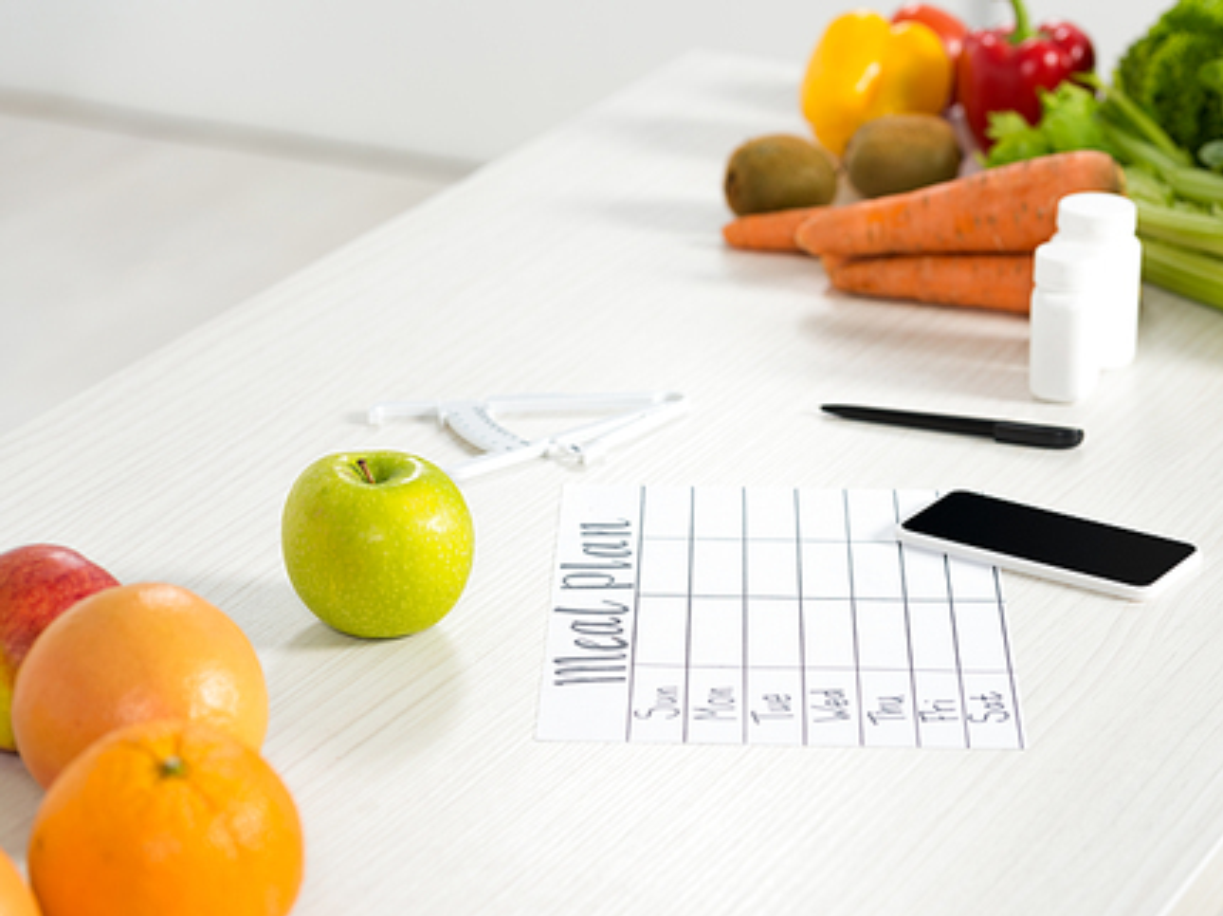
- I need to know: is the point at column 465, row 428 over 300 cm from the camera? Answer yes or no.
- No.
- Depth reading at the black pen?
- 117.2 cm.
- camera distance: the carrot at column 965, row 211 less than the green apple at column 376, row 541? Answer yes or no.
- No.
